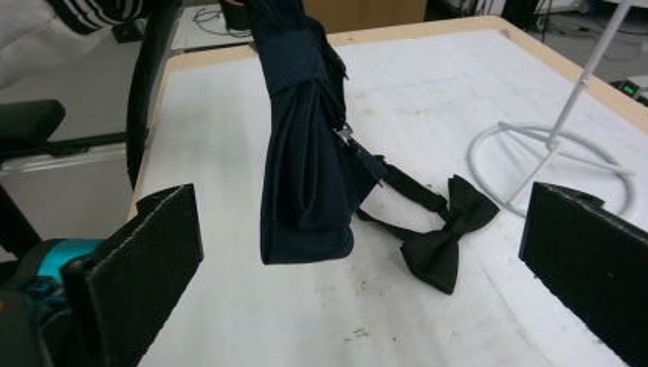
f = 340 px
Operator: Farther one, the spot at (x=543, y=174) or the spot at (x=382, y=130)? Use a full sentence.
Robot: Comparing the spot at (x=382, y=130) and the spot at (x=543, y=174), the more distant object is the spot at (x=382, y=130).
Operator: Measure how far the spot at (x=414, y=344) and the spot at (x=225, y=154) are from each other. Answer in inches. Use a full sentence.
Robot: The vector from the spot at (x=414, y=344) to the spot at (x=225, y=154) has a length of 9.8 inches.
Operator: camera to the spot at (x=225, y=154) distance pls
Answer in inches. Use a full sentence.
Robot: In this image, the depth of the spot at (x=225, y=154) is roughly 13.7 inches.
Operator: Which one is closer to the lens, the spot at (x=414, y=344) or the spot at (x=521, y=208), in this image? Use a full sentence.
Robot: The nearer to the camera, of the spot at (x=414, y=344) and the spot at (x=521, y=208), is the spot at (x=414, y=344).
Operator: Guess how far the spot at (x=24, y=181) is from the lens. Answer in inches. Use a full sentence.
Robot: From the viewpoint of this photo, the spot at (x=24, y=181) is 52.6 inches away.
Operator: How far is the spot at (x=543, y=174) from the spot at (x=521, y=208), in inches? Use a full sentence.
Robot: From the spot at (x=543, y=174) to the spot at (x=521, y=208) it is 2.3 inches.
